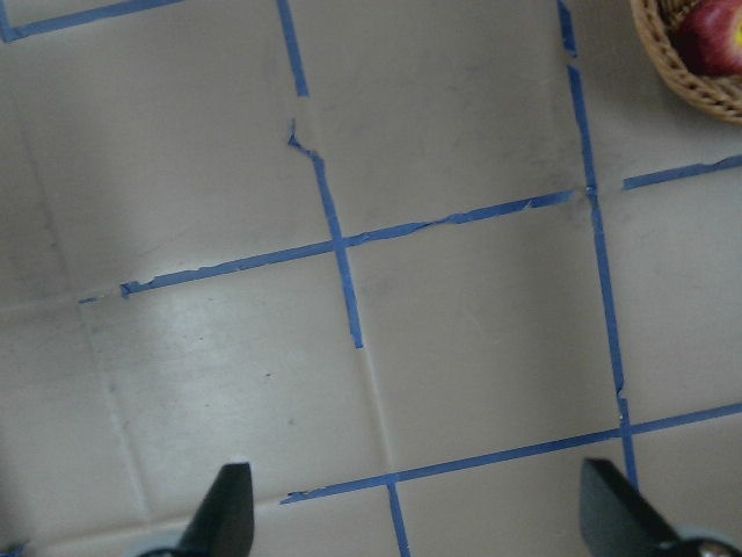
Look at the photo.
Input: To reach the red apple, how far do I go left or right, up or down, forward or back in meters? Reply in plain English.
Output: 0.245 metres to the right, 0.217 metres up and 0.270 metres forward, relative to the hand.
